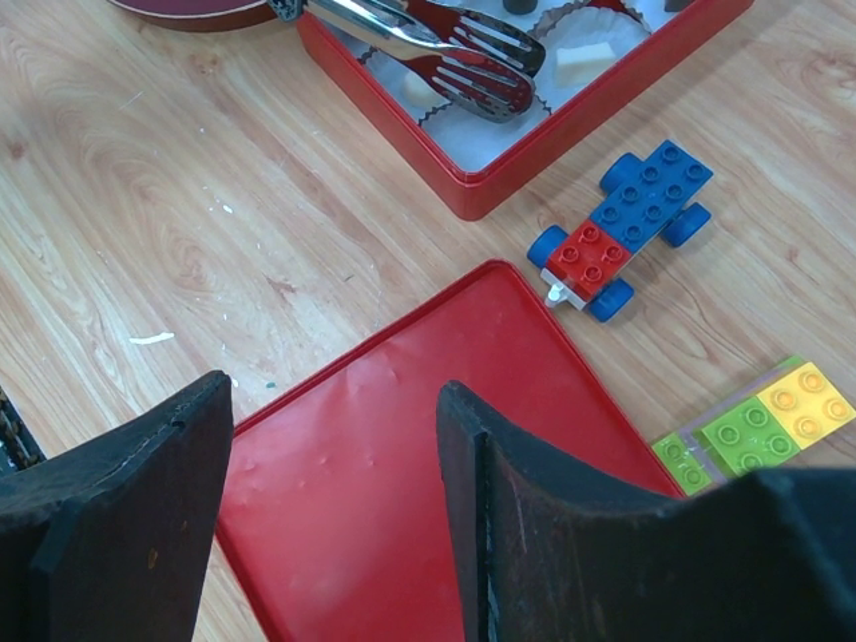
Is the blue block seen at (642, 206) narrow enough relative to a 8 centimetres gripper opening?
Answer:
Yes.
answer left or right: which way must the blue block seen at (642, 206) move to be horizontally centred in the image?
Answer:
Left.
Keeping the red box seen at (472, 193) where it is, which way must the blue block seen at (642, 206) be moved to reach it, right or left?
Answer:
Left.
